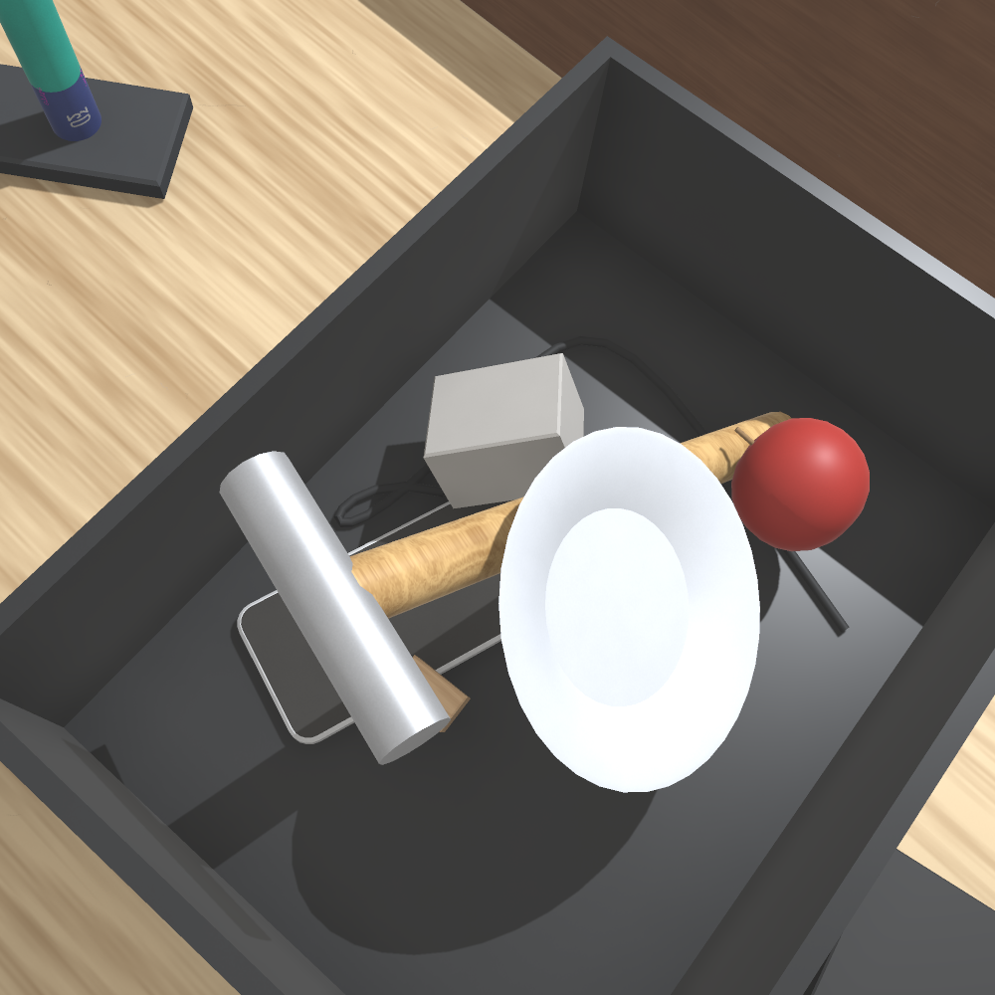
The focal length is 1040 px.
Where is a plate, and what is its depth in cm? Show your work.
Location: (629, 609)
Opposite edges: (629, 427), (629, 791)
Size in pixels = 791 - 427 = 364 px
Physical size ~ 14.1 cm
Depth = focal length * physical size / size in pixels = 1040 * 14.1 / 364 = 40.3 cm
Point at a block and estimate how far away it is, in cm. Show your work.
Location: (499, 428)
Opposite edges: (425, 447), (583, 418)
Size in pixels = sqrt((583 - 425)**2 + (447 - 418)**2) = 161 px
Physical size ~ 7.9 cm
Depth = focal length * physical size / size in pixels = 1040 * 7.9 / 161 = 51.0 cm
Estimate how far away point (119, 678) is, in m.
0.484
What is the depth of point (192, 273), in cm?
56.7
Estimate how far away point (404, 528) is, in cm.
51.0
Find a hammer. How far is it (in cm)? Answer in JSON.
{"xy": [388, 583], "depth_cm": 35.3}
